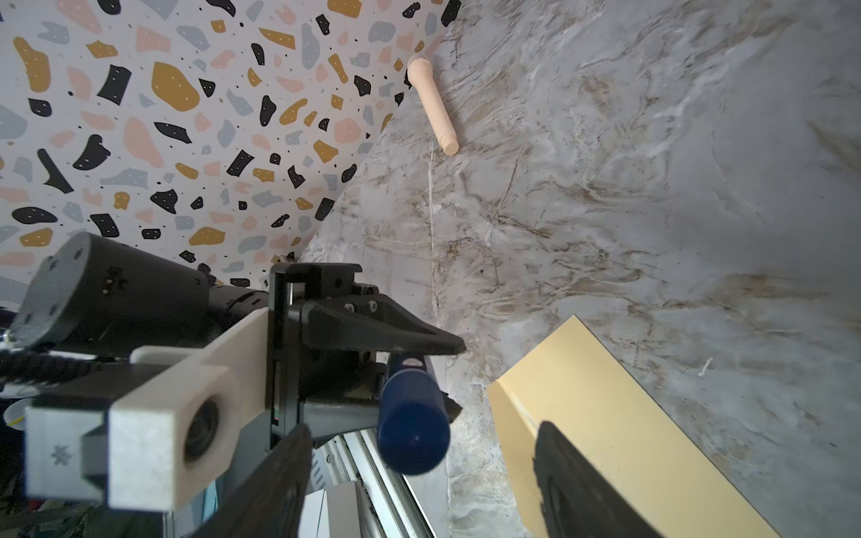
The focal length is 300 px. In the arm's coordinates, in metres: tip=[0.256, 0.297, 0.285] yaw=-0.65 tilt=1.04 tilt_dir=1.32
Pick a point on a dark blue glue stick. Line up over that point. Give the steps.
Dark blue glue stick: pixel (413, 419)
Spot straight below the gripper: (437, 437)
Error right in the picture ≈ -0.007 m
Error up in the picture ≈ 0.005 m
Picture right, in the arm's axes = (cos(yaw), sin(yaw)) = (cos(-0.65), sin(-0.65)) = (0.796, -0.605)
Picture up, in the arm's axes = (-sin(yaw), cos(yaw)) = (0.605, 0.796)
Move = error right × picture right + error up × picture up = -0.007 × (0.796, -0.605) + 0.005 × (0.605, 0.796) = (-0.003, 0.008) m
New position = tip + move = (0.256, 0.297) + (-0.003, 0.008) = (0.253, 0.305) m
Length of the move = √((-0.003)² + 0.008²) = 0.009 m
Lined up before the move (within 0.02 m)? 0.009 < 0.02, so yes
